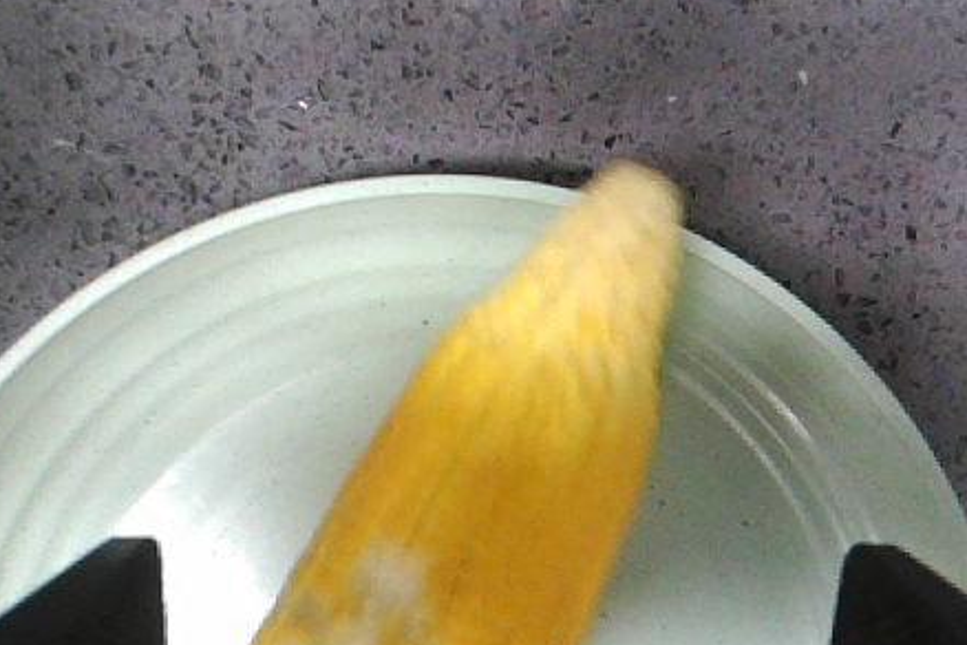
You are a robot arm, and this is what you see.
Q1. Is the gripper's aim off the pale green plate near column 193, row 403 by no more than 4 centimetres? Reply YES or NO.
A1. NO

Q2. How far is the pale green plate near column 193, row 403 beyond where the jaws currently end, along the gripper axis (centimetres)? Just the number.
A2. 7.8

